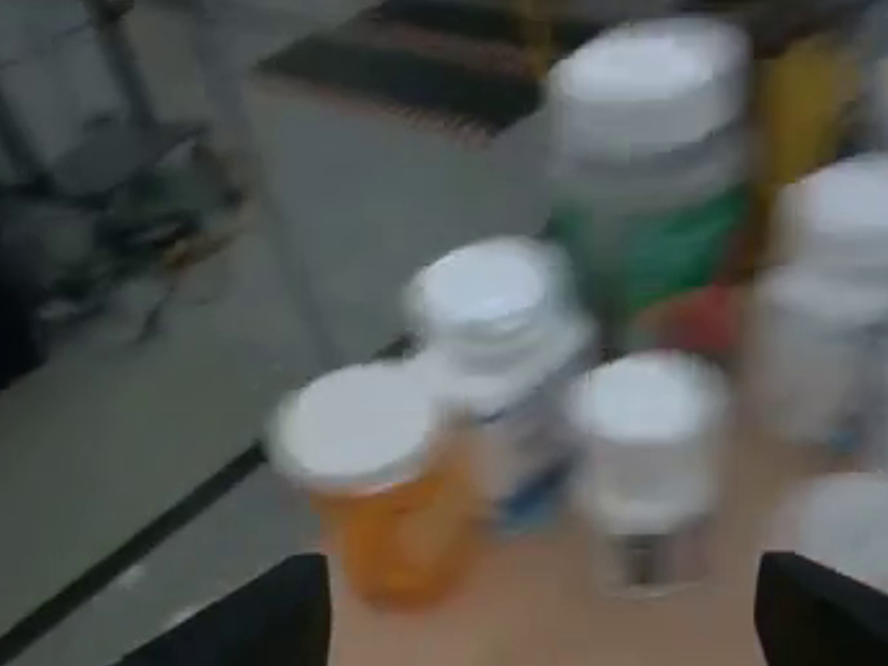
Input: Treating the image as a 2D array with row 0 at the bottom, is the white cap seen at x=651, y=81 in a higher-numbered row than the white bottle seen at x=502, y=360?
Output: Yes.
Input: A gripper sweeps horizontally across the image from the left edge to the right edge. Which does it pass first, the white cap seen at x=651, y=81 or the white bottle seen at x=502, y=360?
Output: The white bottle.
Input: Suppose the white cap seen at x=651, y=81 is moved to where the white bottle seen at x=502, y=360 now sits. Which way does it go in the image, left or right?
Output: Left.
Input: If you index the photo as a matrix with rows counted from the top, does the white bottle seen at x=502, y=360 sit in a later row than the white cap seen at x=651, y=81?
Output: Yes.
